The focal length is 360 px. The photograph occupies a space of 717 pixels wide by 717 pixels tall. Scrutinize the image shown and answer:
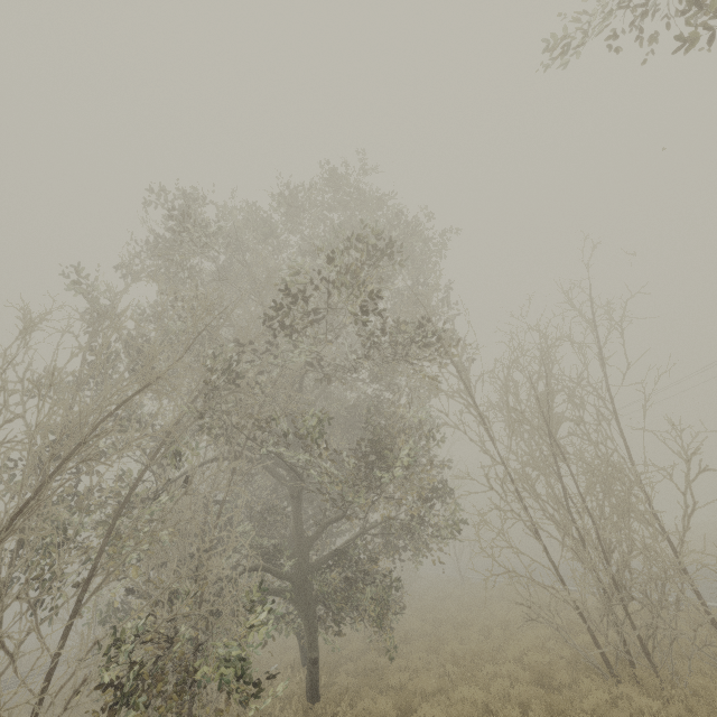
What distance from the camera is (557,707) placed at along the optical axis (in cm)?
716

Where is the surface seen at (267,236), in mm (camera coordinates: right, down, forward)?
(-3060, -4074, 12016)

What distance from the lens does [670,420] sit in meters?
9.16

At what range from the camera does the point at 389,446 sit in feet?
32.2

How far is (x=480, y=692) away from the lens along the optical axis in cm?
836

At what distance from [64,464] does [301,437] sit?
4.87 metres

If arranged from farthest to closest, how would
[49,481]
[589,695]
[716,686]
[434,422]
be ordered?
[434,422] → [589,695] → [716,686] → [49,481]

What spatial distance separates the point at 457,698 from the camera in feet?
28.6

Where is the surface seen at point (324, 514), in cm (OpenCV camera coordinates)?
(-113, 515, 1181)

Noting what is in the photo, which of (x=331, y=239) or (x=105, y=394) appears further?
(x=331, y=239)

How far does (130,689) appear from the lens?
6352mm

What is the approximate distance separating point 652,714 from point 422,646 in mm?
7899

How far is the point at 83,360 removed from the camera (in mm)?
9008

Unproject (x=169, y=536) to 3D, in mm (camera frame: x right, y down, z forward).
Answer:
(-4624, 4349, 8781)

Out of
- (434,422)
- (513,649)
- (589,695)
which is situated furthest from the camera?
(434,422)

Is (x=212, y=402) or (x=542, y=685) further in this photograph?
(x=542, y=685)

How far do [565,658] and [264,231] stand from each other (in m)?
16.1

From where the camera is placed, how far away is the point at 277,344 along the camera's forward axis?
9.16m

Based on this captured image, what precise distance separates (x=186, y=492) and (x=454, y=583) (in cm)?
2579

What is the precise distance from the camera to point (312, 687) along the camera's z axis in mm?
9656

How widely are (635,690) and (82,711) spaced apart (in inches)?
688

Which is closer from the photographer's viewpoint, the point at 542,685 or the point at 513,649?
the point at 542,685
